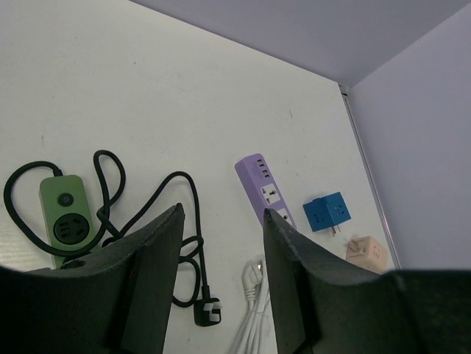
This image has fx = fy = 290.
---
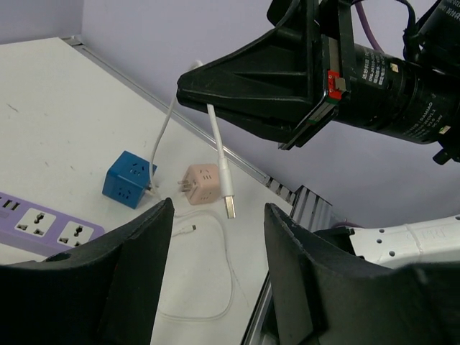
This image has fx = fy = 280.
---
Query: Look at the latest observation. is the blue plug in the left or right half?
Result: Left.
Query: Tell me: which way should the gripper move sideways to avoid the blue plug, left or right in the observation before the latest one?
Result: Left.
